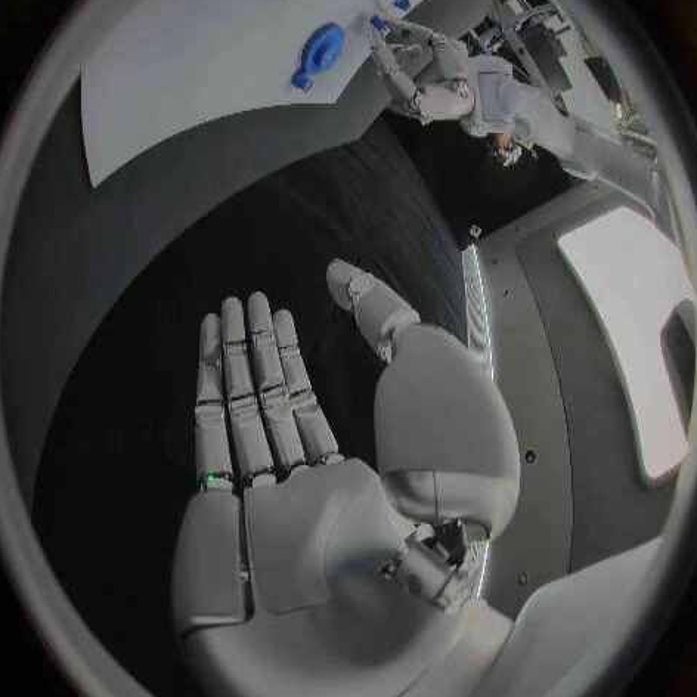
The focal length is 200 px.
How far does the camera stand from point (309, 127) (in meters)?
0.288

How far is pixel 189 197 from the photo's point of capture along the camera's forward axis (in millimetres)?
168

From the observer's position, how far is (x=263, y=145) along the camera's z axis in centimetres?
22.4

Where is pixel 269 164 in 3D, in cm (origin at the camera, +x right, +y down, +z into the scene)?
(-14.4, -27.0, 28.7)

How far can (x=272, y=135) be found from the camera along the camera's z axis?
0.221 metres

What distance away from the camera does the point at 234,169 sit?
209mm

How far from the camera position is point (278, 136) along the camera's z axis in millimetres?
236

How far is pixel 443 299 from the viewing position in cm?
164.9

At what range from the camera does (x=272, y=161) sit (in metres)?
0.287

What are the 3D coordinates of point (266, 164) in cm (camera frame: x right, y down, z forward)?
(-14.5, -26.3, 27.8)

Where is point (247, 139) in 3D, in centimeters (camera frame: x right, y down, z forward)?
(-13.1, -21.9, 18.3)

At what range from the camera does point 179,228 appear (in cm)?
19.1
